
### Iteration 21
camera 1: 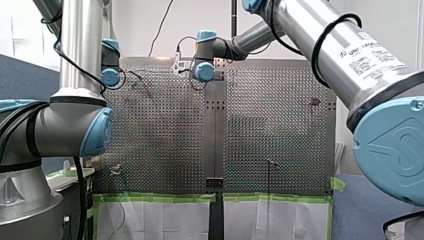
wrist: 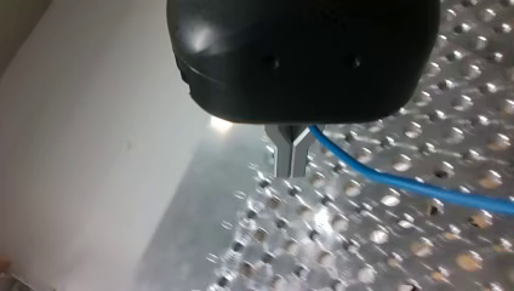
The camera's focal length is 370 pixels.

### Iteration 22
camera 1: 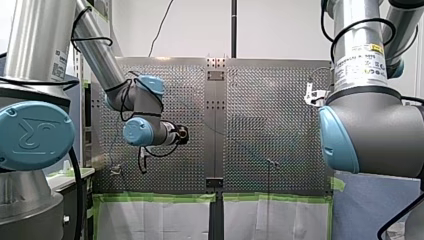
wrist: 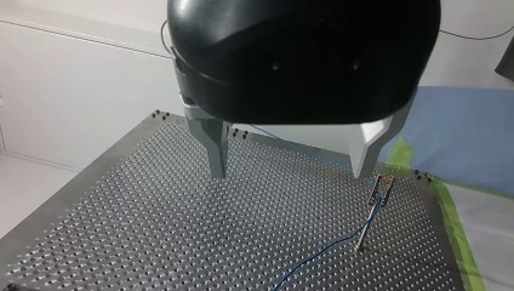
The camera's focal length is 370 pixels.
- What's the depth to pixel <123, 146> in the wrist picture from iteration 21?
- 28.7 centimetres.
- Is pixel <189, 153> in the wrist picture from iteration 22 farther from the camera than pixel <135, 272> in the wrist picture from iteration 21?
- Yes.

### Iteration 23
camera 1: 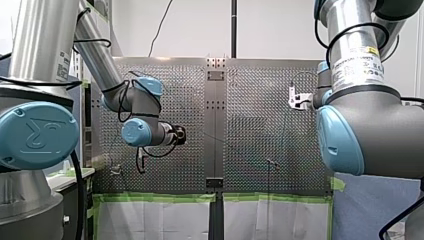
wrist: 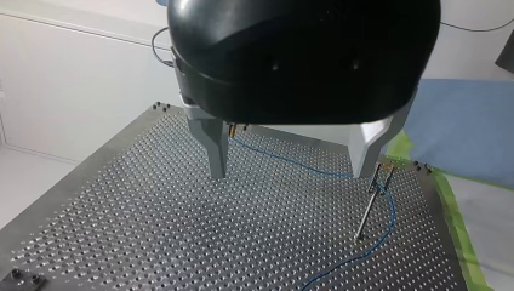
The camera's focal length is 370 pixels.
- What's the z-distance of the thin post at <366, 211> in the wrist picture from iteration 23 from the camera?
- 69.8 centimetres.
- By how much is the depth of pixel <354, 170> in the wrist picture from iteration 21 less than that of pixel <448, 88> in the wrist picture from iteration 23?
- 116.2 centimetres.
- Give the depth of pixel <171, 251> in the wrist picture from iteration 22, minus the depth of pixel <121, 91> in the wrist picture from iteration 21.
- 30.9 centimetres.
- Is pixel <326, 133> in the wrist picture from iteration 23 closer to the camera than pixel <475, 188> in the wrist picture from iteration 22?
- No.
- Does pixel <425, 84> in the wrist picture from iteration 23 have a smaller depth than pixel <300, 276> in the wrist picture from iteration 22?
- No.
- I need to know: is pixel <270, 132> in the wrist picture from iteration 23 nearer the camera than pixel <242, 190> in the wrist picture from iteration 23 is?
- No.
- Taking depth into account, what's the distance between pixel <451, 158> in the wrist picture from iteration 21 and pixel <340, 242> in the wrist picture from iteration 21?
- 7.0 centimetres.
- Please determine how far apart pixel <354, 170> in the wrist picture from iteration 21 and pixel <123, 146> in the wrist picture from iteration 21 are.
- 18.1 centimetres.
